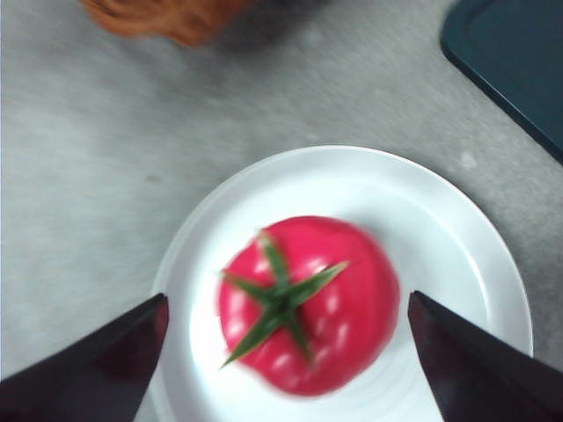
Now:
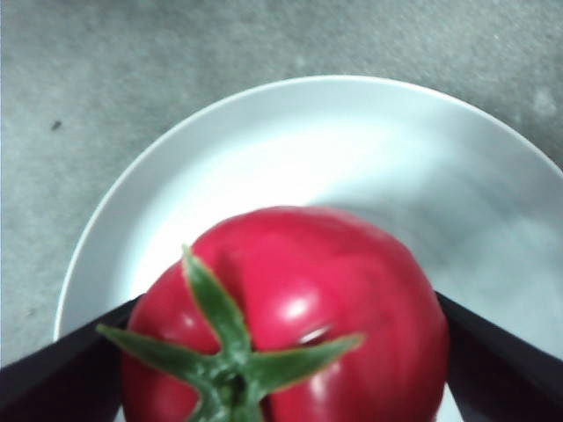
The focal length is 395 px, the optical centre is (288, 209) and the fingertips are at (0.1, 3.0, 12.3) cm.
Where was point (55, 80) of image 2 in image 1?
[154, 149]
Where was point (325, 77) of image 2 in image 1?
[328, 146]
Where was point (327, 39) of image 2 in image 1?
[330, 123]
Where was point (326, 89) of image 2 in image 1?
[329, 153]
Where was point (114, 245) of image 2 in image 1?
[192, 251]
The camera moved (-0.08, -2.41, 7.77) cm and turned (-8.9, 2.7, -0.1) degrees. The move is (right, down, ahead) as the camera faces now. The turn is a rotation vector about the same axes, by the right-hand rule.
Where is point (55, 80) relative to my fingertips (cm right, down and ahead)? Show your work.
In image 1: (154, 149)
Lens distortion: small
Without the rotation = (154, 149) rotated by (8.9, -2.7, 0.1) degrees = (128, 82)
Shift in x = 128 − 55 = 73 px
Pixels from centre = 128 − 288 = -160 px
Depth = (focal length × move right − pixels from centre × move ahead) / shift = (395 × (-0.08) − (-160) × 7.77) / 73 = (-31.6 − (-1243.2)) / 73 = 1211.6 / 73 = 16.6 cm
Right of the camera = (x − centre x) × depth / focal length = (55 − 288) × 16.6 / 395 = -9.8 cm
Down from the camera = (y − centre y) × depth / focal length = (80 − 209) × 16.6 / 395 = -5.4 cm
From the fingertips = (right, down, depth) − fingertips = (-9.8, -5.4, 16.6) − (0.1, 3.0, 12.3) = (-9.9, -8.4, 4.3) cm
Between the fingers? no
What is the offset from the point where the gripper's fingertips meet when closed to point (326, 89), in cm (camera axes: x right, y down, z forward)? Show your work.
In image 1: (329, 153)
Lens distortion: small
Without the rotation = (329, 153) rotated by (8.9, -2.7, 0.1) degrees = (311, 89)
Shift in x = 311 − 326 = -15 px
Pixels from centre = 311 − 288 = 23 px
Depth = (focal length × move right − pixels from centre × move ahead) / shift = (395 × (-0.08) − 23 × 7.77) / (-15) = (-31.6 − 178.71) / (-15) = -210.31 / (-15) = 14.0 cm
Right of the camera = (x − centre x) × depth / focal length = (326 − 288) × 14.0 / 395 = 1.3 cm
Down from the camera = (y − centre y) × depth / focal length = (89 − 209) × 14.0 / 395 = -4.3 cm
From the fingertips = (right, down, depth) − fingertips = (1.3, -4.3, 14.0) − (0.1, 3.0, 12.3) = (1.2, -7.3, 1.7) cm
Between the fingers? no
